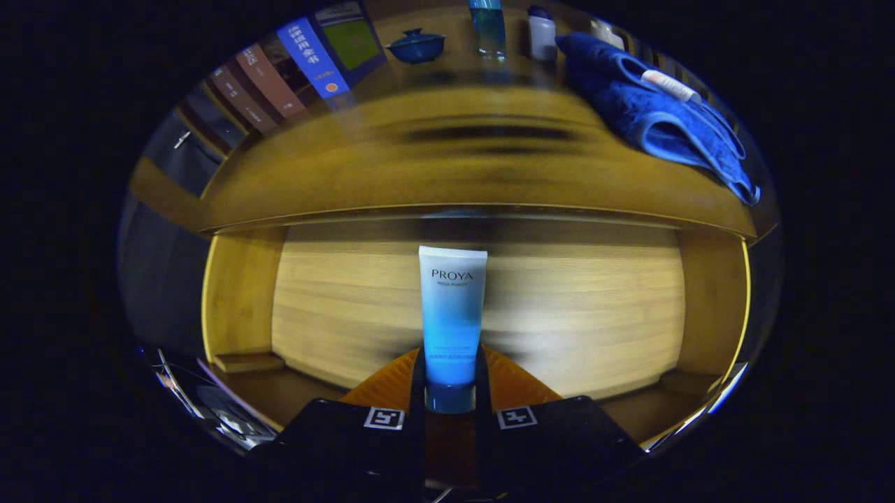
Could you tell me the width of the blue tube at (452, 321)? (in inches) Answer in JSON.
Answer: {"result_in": 1.1}
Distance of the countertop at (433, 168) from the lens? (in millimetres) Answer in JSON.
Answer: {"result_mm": 100}
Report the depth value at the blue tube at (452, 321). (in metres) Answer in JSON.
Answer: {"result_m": 0.104}
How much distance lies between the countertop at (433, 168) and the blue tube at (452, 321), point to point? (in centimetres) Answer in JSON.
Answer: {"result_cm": 8.3}
